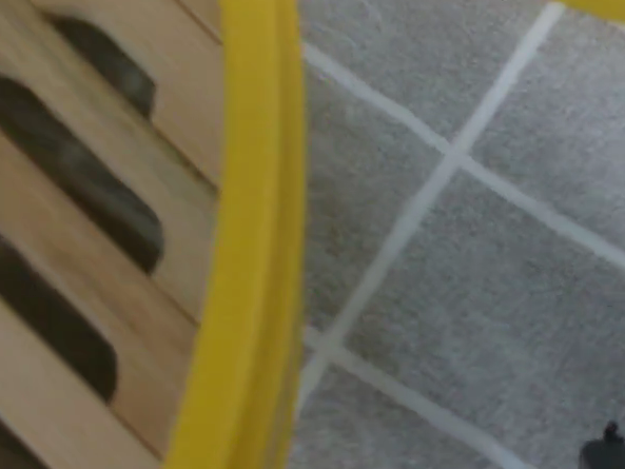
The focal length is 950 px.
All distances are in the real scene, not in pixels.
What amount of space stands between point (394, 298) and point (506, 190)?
28 mm

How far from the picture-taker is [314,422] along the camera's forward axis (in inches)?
5.65

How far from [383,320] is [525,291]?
24 mm

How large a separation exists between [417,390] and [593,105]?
6.1cm

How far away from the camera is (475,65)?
0.17 m

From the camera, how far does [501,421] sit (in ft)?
0.48

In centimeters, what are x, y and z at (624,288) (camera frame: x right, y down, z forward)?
(5.2, 0.9, 15.5)

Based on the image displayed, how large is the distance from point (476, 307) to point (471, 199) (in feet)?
0.06

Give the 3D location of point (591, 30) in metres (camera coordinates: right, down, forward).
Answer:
(0.050, -0.037, 0.172)

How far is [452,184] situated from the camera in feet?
0.52

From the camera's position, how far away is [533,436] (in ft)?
0.48

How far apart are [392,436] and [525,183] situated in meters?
0.05

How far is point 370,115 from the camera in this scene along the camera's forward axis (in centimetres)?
16.1

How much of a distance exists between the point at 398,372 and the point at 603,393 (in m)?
0.03

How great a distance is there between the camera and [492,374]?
14.8cm

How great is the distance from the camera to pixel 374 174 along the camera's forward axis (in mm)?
157

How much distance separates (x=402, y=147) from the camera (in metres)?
0.16

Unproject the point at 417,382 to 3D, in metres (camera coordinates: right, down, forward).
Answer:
(0.016, 0.023, 0.147)
